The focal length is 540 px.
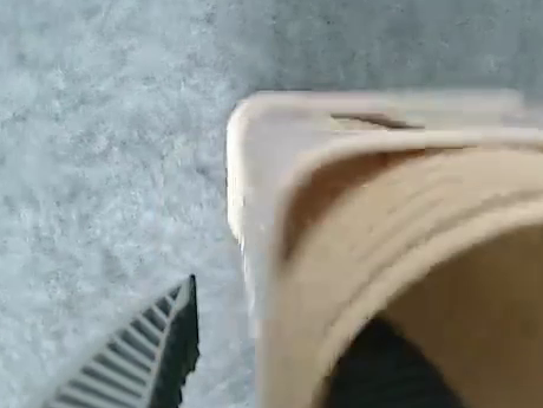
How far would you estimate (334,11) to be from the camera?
0.718 feet

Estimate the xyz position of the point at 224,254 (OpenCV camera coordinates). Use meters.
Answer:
(-0.021, 0.023, 0.245)

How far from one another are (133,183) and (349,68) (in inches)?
4.17

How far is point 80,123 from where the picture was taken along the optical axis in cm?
23.0

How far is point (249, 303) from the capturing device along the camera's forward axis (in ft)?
0.823

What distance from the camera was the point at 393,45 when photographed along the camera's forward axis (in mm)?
222

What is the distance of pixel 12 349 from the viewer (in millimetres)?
258

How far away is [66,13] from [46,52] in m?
0.018

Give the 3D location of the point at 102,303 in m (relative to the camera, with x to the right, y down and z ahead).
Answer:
(-0.080, 0.047, 0.251)

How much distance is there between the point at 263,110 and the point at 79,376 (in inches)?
6.14

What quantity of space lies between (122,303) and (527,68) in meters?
0.204

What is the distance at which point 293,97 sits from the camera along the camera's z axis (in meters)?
0.228

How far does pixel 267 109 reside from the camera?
22.9 cm

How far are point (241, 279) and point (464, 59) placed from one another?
0.440ft

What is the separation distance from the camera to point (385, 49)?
0.731 ft

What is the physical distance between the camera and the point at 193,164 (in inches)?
9.26

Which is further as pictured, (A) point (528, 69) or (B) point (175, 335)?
(A) point (528, 69)

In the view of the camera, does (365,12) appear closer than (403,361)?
No

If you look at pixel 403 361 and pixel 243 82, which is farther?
pixel 243 82

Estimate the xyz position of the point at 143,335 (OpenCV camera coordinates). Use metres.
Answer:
(-0.025, 0.026, 0.106)

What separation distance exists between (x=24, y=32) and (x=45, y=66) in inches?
0.62
